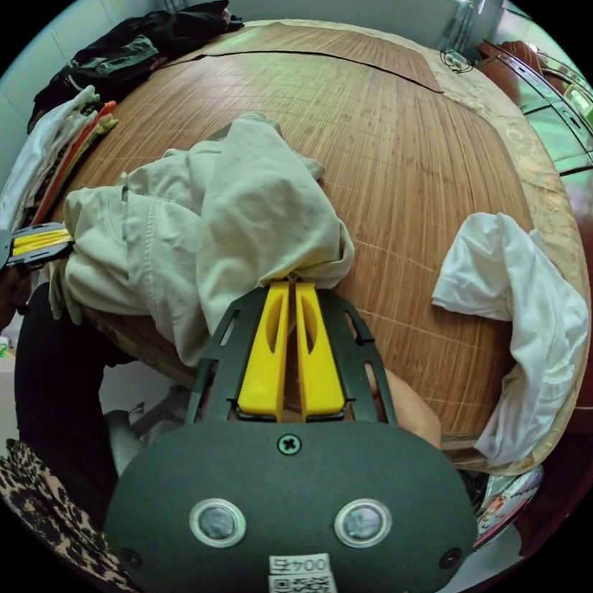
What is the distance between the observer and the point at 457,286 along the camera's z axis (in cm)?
16.4

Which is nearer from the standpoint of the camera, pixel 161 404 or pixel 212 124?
pixel 212 124

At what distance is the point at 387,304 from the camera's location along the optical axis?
183 mm

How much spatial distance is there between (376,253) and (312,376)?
0.527 feet

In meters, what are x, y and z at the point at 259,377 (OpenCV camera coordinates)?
(-0.013, 0.029, 0.068)

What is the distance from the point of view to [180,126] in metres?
0.234

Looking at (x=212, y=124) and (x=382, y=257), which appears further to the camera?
(x=212, y=124)

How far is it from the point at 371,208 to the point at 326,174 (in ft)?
0.218

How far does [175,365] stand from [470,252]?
342 millimetres

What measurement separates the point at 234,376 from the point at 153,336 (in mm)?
170

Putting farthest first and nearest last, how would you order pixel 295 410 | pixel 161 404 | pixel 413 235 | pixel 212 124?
pixel 161 404, pixel 212 124, pixel 413 235, pixel 295 410

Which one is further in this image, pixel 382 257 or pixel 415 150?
pixel 415 150

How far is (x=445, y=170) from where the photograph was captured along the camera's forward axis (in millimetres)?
220

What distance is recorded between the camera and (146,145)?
23.0cm

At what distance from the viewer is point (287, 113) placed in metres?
0.232

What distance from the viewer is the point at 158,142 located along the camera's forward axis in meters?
0.229

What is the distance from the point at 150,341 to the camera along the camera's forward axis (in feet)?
0.583

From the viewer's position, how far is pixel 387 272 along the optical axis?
0.188 metres

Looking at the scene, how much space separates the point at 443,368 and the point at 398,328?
7.3 centimetres

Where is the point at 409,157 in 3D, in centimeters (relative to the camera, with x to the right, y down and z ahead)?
(16.4, -19.8, 22.0)

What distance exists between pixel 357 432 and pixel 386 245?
189 mm

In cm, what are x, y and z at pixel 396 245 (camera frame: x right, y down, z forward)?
(10.7, -5.4, 19.4)

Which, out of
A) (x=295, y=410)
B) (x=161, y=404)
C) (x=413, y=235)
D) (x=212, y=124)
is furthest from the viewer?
(x=161, y=404)
